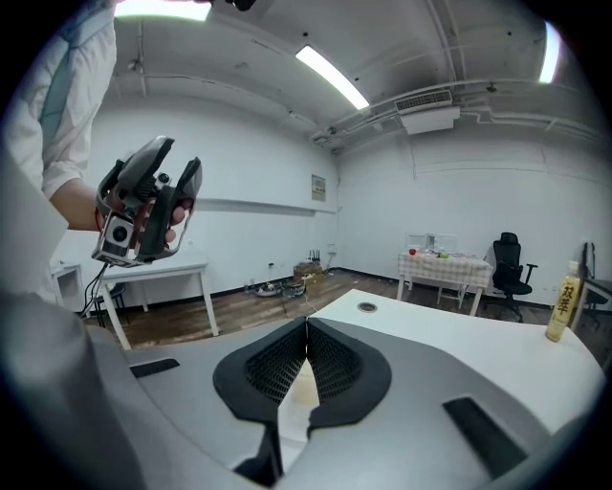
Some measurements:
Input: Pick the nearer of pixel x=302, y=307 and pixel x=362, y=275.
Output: pixel x=302, y=307
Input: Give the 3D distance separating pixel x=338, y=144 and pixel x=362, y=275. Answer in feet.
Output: approx. 10.2 ft
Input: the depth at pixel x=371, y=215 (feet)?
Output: approx. 9.5 ft
